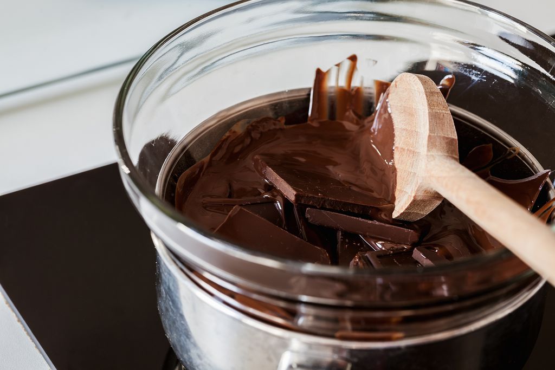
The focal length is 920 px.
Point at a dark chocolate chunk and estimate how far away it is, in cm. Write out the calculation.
Pixel: (314, 185)
Opposite edges: (254, 163), (391, 205)
Apparent size = √((391 - 254)² + (205 - 163)²) = 143 px
Physical size ≈ 6.0 cm
Distance = focal length · physical size / apparent size = 920 · 6.0 / 143 = 38.6 cm
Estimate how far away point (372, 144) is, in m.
0.42
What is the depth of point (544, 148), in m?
0.40
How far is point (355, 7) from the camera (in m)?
0.43
